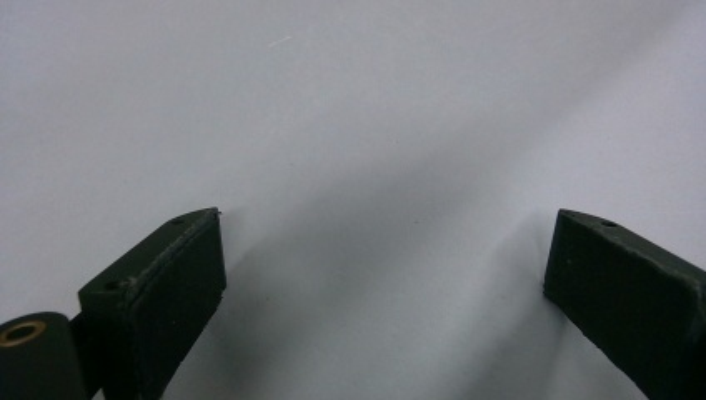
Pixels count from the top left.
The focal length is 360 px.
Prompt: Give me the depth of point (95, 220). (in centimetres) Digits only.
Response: 11.2

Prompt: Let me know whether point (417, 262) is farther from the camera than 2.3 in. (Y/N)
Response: Y

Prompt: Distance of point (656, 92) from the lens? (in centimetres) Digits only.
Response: 13.4

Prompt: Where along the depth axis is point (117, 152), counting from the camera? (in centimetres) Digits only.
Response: 12.3

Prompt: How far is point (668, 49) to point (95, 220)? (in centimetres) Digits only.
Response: 22.0

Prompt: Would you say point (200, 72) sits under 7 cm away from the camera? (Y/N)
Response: N

